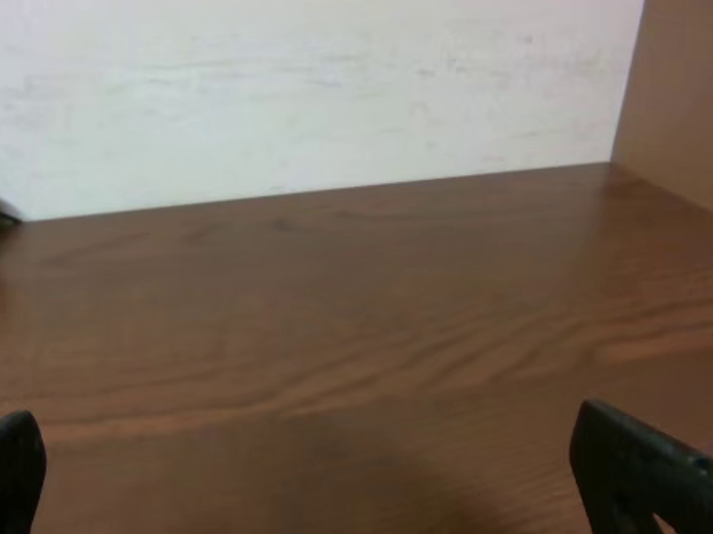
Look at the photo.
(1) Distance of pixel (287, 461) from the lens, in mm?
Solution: ~289mm
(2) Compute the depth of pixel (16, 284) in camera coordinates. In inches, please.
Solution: ~17.1in
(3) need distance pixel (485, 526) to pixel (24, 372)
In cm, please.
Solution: ~31.1cm
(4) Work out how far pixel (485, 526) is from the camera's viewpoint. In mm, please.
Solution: ~263mm
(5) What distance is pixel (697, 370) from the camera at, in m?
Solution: ~0.371m
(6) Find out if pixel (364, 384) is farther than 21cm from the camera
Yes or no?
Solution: yes
